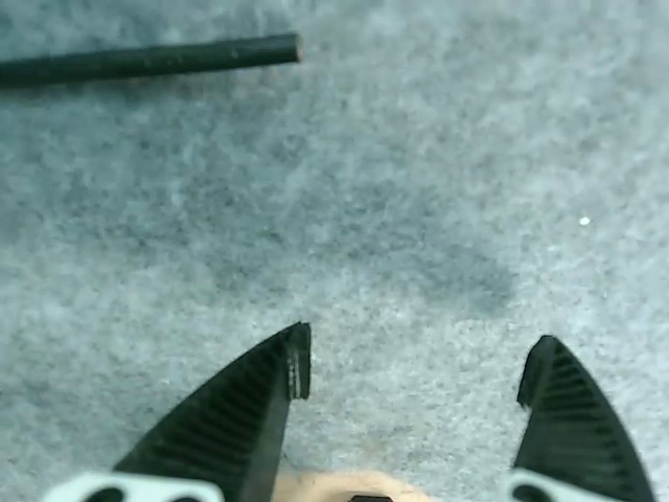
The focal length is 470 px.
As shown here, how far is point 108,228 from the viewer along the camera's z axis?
11.8cm

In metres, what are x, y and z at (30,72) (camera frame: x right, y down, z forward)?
(-0.066, -0.038, 0.099)

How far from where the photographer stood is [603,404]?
0.091 meters

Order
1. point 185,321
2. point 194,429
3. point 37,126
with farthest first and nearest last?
point 185,321, point 37,126, point 194,429

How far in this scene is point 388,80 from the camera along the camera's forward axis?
0.326 feet

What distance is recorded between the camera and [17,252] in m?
0.122

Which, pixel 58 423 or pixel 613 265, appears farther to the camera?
pixel 58 423

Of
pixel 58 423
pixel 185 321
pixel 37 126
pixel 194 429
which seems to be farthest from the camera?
pixel 58 423

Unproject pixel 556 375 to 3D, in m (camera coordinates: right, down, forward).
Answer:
(0.045, 0.027, 0.101)

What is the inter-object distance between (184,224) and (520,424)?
0.374ft

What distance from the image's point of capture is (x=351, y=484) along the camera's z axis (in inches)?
6.31

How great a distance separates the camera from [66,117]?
0.105 m

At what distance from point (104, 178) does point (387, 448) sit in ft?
0.374

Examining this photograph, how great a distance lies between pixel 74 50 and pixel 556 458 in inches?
4.81

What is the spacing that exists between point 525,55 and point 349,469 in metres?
0.132

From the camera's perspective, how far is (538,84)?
0.324ft

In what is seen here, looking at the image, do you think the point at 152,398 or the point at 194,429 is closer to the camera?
the point at 194,429

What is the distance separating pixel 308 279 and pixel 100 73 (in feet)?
0.215

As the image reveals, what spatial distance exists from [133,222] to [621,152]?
115 millimetres

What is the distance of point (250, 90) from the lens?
0.332 feet

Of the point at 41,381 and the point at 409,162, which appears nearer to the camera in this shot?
the point at 409,162

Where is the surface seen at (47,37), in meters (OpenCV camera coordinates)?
(-0.062, -0.045, 0.098)

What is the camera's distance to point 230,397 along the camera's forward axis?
9.4 centimetres
